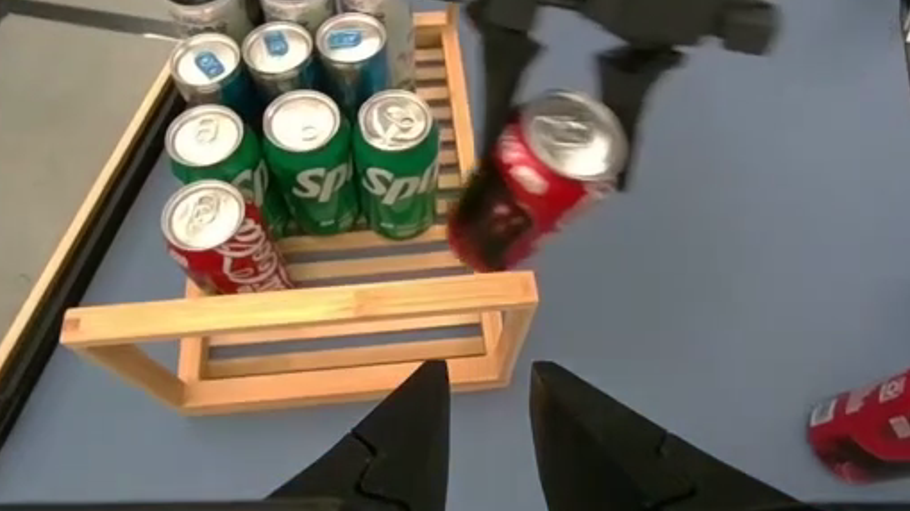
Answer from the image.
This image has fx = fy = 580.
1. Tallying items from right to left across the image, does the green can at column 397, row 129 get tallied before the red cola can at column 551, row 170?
No
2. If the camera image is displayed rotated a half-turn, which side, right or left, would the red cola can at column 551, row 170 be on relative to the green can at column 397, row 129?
Left
